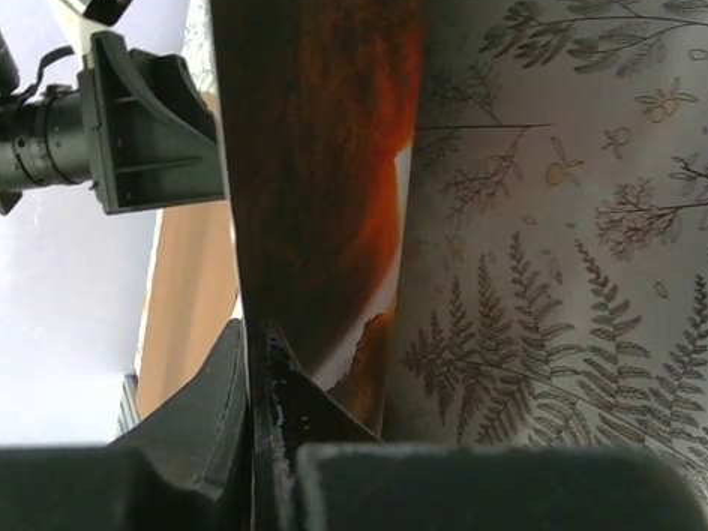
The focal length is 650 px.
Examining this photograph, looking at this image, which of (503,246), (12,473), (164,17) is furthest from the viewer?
(164,17)

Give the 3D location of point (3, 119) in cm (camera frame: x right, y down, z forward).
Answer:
(-21.9, -9.2, 37.7)

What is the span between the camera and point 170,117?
34.4cm

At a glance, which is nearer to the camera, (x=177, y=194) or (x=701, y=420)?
(x=701, y=420)

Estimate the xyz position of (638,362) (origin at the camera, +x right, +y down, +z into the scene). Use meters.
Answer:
(0.082, 0.028, 0.206)

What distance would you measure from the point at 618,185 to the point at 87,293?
0.785m

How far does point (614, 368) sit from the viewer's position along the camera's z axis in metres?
0.213

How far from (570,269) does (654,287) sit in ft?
0.102

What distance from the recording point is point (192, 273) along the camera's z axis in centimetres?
63.3

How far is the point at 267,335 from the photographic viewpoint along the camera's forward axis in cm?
12.6

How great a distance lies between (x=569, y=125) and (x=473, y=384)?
0.105 metres

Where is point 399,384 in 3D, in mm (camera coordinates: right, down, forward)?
(20, 56, 311)

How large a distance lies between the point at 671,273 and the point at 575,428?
5.9 centimetres

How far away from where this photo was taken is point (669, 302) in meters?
0.199

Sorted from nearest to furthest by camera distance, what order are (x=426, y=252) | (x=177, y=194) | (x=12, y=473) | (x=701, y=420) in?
(x=12, y=473), (x=701, y=420), (x=426, y=252), (x=177, y=194)

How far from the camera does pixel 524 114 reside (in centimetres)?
25.4

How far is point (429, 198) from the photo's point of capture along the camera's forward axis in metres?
0.302

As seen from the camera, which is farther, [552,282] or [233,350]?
[552,282]

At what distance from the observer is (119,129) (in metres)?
0.345

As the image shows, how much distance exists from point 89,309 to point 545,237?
0.764 metres

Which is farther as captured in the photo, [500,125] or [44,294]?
[44,294]

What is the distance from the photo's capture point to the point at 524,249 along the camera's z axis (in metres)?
0.250
